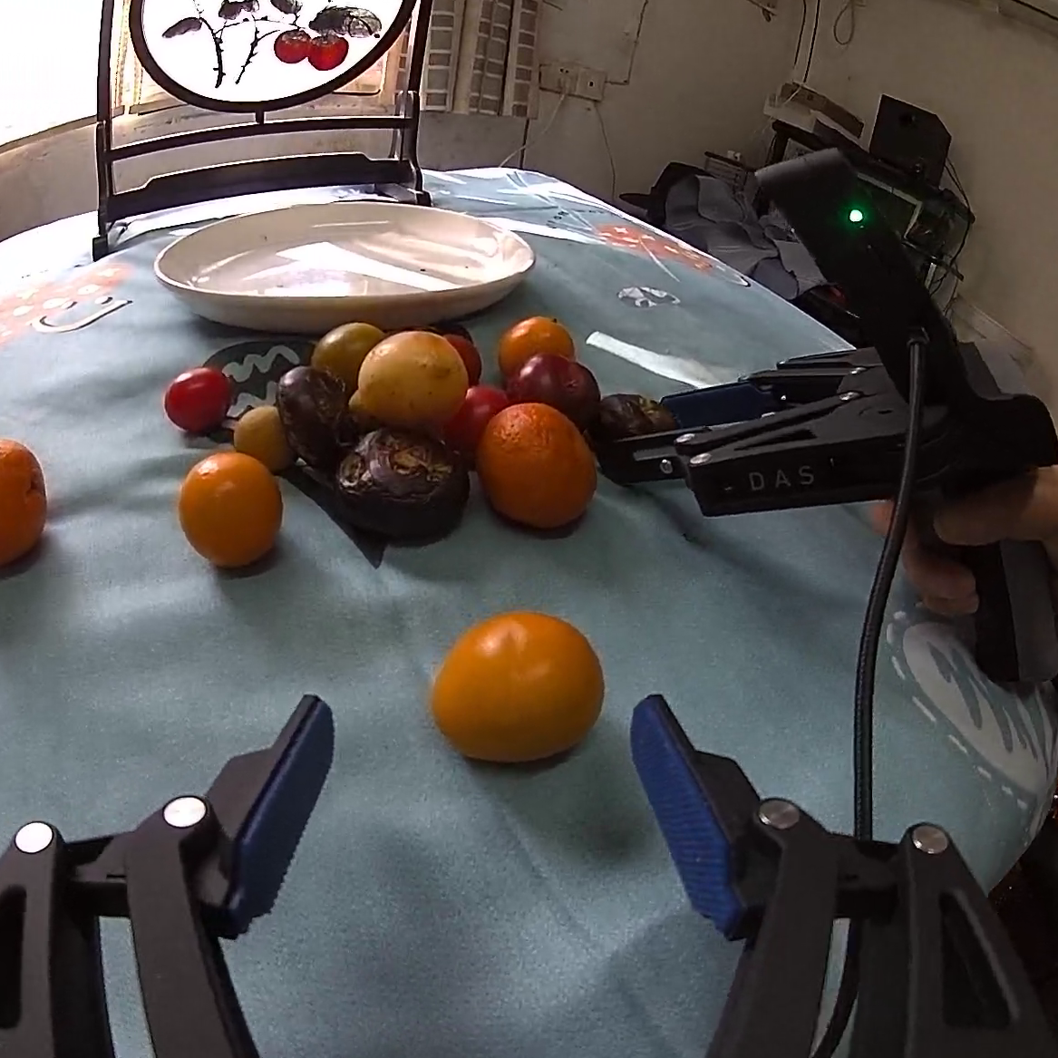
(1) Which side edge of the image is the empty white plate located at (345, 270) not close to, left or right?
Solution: Right.
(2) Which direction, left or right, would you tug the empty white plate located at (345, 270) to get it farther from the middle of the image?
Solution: Left.
